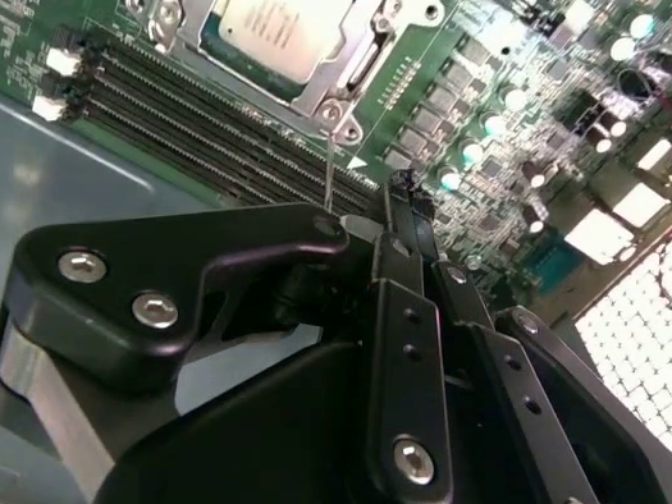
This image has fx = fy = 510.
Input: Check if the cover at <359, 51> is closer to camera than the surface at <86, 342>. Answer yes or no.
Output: No.
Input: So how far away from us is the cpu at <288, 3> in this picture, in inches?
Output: Looks like 7.0 in.
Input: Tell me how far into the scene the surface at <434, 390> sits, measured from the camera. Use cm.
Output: Somewhere near 7.8 cm.
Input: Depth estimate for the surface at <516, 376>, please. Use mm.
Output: About 89 mm.
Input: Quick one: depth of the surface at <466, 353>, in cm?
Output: Approximately 9.8 cm.
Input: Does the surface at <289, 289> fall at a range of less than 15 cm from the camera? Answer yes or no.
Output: Yes.
